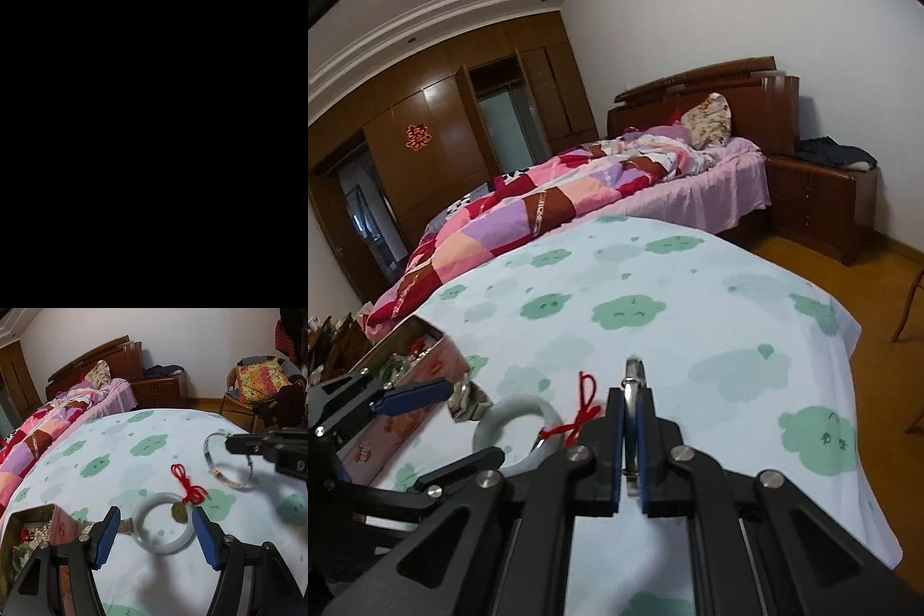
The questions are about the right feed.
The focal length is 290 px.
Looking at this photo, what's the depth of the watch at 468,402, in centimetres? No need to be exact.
23 centimetres
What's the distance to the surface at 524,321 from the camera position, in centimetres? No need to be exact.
32 centimetres
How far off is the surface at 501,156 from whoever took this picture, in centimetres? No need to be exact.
343 centimetres
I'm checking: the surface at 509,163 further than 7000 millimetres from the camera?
no
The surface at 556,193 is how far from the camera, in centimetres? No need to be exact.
107 centimetres
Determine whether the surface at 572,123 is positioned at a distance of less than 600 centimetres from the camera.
yes
